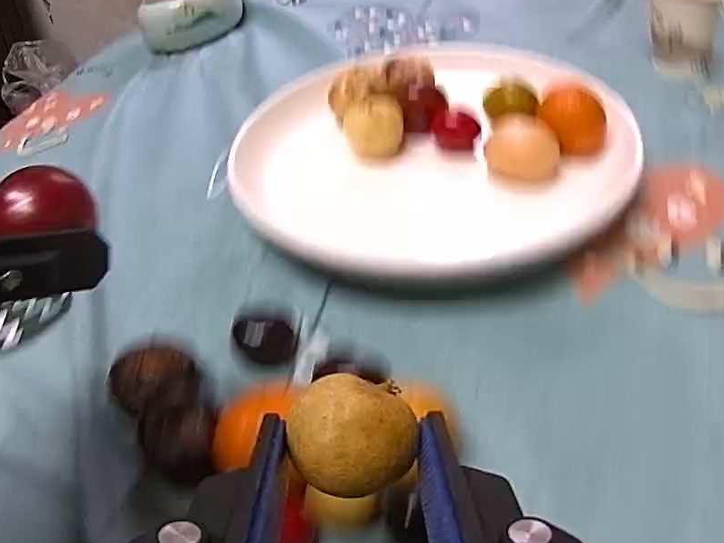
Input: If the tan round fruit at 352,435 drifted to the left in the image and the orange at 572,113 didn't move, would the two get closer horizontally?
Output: no
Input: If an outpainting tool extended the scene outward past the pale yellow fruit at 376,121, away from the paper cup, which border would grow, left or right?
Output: left
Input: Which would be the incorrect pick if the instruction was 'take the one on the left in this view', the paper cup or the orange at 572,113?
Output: the paper cup
